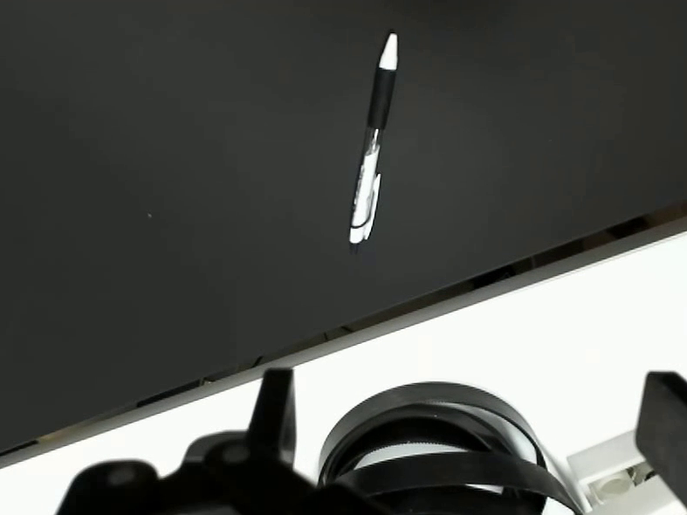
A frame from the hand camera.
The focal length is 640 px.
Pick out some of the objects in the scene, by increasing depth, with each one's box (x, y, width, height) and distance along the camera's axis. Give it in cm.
black and white pen: [349, 32, 49, 220], 42.9 cm
black rubber belt: [319, 382, 226, 101], 52.3 cm

